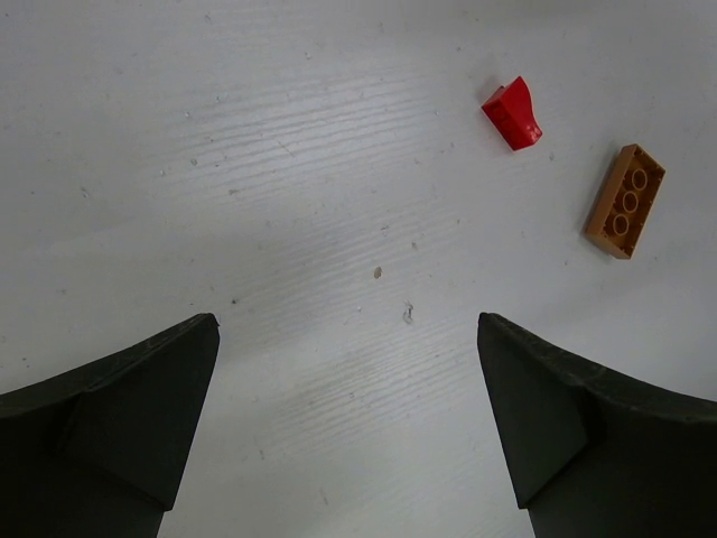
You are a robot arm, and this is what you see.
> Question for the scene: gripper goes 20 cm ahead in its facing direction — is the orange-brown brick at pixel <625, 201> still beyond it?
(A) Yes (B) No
B
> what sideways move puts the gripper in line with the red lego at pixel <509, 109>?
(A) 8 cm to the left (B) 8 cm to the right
B
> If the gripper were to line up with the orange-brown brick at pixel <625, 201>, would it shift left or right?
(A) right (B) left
A
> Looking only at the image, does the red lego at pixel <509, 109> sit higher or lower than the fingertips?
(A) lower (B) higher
B
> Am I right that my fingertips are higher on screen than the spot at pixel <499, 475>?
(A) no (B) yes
B
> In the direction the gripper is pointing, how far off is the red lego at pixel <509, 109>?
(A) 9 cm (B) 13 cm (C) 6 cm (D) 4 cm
B
